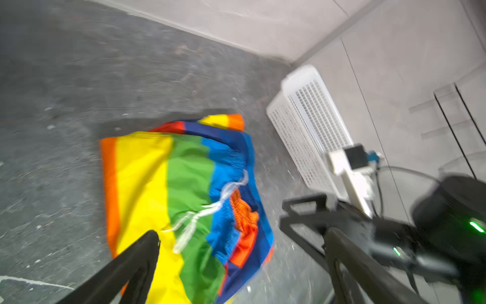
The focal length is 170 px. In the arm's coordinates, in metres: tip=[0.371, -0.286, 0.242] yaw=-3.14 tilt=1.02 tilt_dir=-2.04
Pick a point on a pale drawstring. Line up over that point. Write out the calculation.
Pale drawstring: pixel (211, 208)
Where the gripper would land: (152, 230)
Gap right in the image ≈ 0.070 m
Gap up in the image ≈ 0.030 m
Image right, in the arm's axes = (cos(yaw), sin(yaw)) = (cos(-3.14), sin(-3.14)) = (-1.000, -0.002)
Image up, in the arm's axes = (-sin(yaw), cos(yaw)) = (0.002, -1.000)
Move = gap right × image right + gap up × image up = 0.070 × (-1.000, -0.002) + 0.030 × (0.002, -1.000) = (-0.070, -0.030) m
Target = tip + move = (0.371, -0.286) + (-0.070, -0.030) = (0.301, -0.316) m
Distance to move = √((-0.070)² + (-0.030)²) = 0.076 m
Lined up before moving (within 0.02 m)? 0.076 ≥ 0.02, so no
